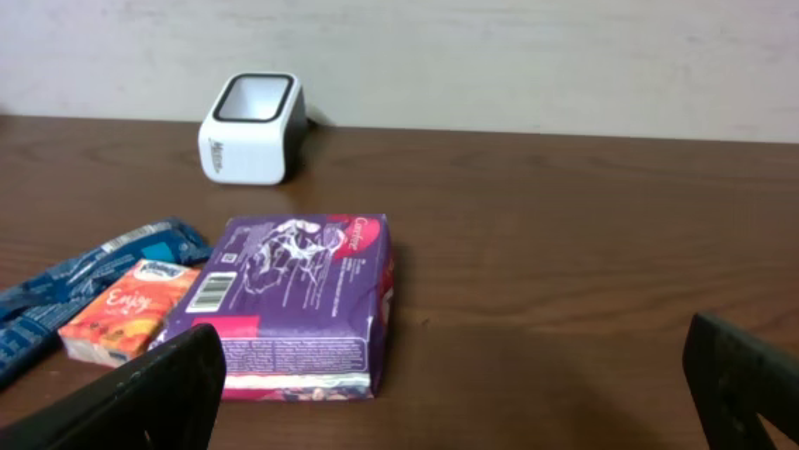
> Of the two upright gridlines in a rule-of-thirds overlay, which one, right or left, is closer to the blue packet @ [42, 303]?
left
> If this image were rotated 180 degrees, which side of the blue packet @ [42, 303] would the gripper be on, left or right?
left
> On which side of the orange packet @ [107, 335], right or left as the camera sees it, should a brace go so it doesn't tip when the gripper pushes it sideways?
left
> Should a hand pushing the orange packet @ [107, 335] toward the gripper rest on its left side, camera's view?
yes
